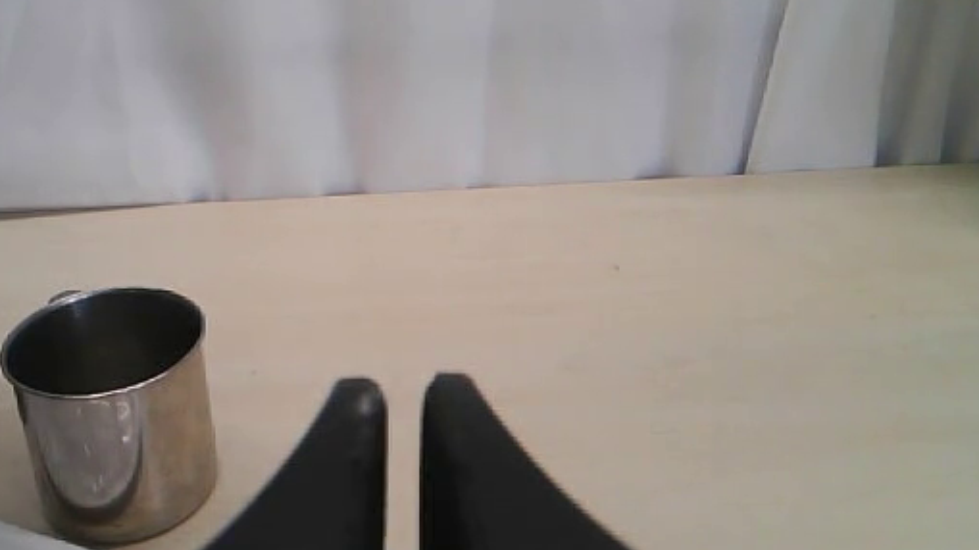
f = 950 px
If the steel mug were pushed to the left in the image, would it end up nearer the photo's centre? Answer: no
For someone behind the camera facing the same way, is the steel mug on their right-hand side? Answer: no
